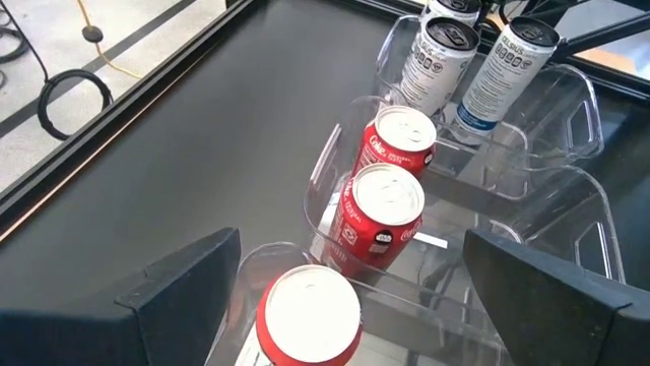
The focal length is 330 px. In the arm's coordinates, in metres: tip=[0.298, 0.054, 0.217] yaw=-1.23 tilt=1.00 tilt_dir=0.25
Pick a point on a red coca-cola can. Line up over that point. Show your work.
Red coca-cola can: pixel (400, 135)
Going straight down, the gripper lands at: (322, 321)
Gap right in the image ≈ 0.065 m
Gap up in the image ≈ 0.152 m
Image right, in the arm's axes = (cos(yaw), sin(yaw)) = (cos(-1.23), sin(-1.23)) = (0.334, -0.942)
Image up, in the arm's axes = (-sin(yaw), cos(yaw)) = (0.942, 0.334)
Move = gap right · image right + gap up · image up = 0.065 · (0.334, -0.942) + 0.152 · (0.942, 0.334) = (0.165, -0.010) m
Goal = tip + move = (0.298, 0.054) + (0.165, -0.010) = (0.463, 0.044) m
Distance to move = √(0.165² + (-0.010)²) = 0.165 m
Lined up before the move (within 0.02 m)? 0.165 ≥ 0.02, so no
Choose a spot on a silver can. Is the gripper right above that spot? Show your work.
Silver can: pixel (524, 47)
Going straight down, the gripper lands at: (322, 321)
Gap right in the image ≈ 0.211 m
Gap up in the image ≈ 0.280 m
Image right, in the arm's axes = (cos(yaw), sin(yaw)) = (cos(-1.23), sin(-1.23)) = (0.334, -0.942)
Image up, in the arm's axes = (-sin(yaw), cos(yaw)) = (0.942, 0.334)
Move = gap right · image right + gap up · image up = 0.211 · (0.334, -0.942) + 0.280 · (0.942, 0.334) = (0.334, -0.105) m
Goal = tip + move = (0.298, 0.054) + (0.334, -0.105) = (0.632, -0.051) m
Distance to move = √(0.334² + (-0.105)²) = 0.350 m
Lined up (within 0.02 m)? 0.350 ≥ 0.02, so no
